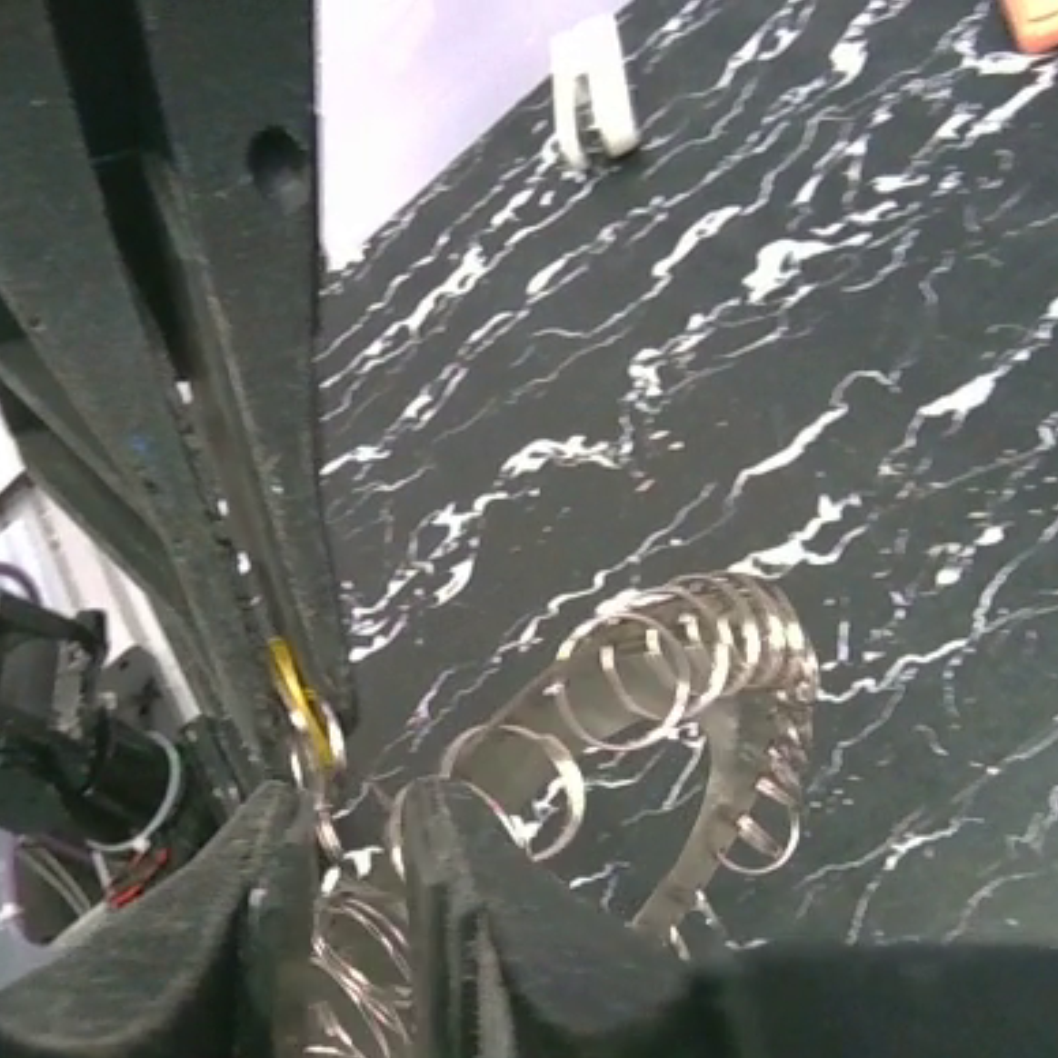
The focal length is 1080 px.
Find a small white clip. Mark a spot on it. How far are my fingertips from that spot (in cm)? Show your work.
Where the fingertips would meet: at (327, 783), depth ~ 14.9 cm
Small white clip: at (595, 94), depth ~ 60.5 cm
Forward = object depth - fingertip depth = 60.5 - 14.9 = 45.6 cm
Right of the fingertips ~ 12.7 cm
Down from the fingertips ~ -33.9 cm
Distance = sqrt(forward**2 + right**2 + down**2) = sqrt(45.6**2 + 12.7**2 + (-33.9)**2) = 58.2 cm
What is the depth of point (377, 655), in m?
0.53
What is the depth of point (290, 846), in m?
0.12
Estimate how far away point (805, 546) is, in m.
0.44
